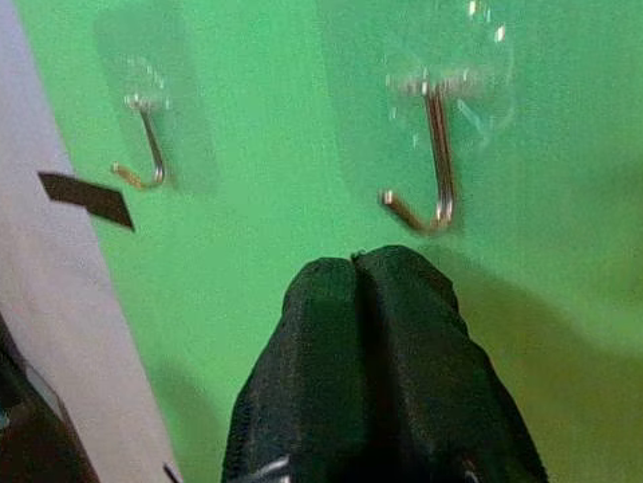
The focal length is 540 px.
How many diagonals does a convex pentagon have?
A convex pentagon has five diagonals.
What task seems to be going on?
The gripper seems to be working near wall hooks on a green panel, perhaps to hang something up or take it down.
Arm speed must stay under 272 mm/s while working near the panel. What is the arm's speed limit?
272 mm/s
Point (x=44, y=93) or the bare hook located at (x=442, y=172), farther from camera?
point (x=44, y=93)
how far away is point (x=394, y=334) from the camera in this shot
Give it in centimeters. No need to be exact. Digits only.
7
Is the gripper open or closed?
Closed, or nearly so
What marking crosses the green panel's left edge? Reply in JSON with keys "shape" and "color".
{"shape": "strip", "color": "dark brown or black"}
